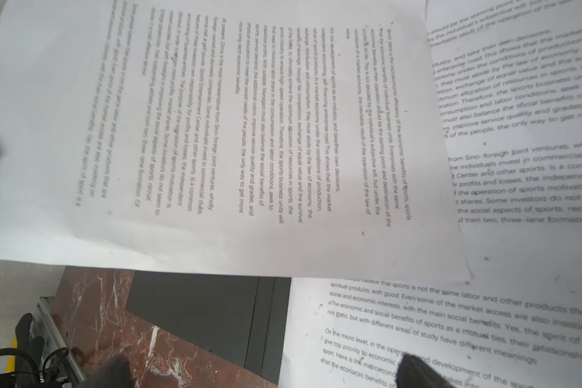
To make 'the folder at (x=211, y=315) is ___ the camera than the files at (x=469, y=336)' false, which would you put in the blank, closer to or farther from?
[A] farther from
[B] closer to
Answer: [B]
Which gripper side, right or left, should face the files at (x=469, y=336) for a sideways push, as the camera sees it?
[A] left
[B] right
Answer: [B]
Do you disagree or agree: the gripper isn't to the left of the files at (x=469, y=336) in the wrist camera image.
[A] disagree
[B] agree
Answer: [A]
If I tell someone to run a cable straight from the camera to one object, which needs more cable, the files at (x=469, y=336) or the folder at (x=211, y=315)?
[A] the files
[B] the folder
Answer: [B]
